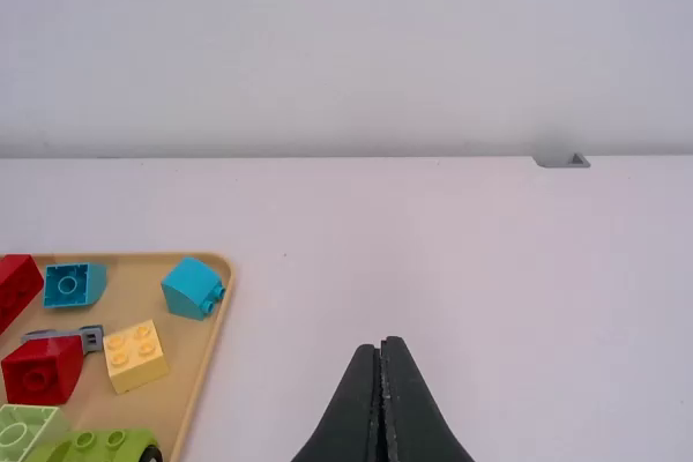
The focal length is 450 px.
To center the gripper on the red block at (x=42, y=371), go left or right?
left
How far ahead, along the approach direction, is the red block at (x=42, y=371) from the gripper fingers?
12.9cm
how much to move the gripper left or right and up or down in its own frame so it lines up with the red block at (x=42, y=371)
20.7cm left, 14.1cm down
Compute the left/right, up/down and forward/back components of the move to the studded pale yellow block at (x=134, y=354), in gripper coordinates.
16.0cm left, 14.4cm down, 14.8cm forward
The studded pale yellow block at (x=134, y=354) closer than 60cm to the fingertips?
yes
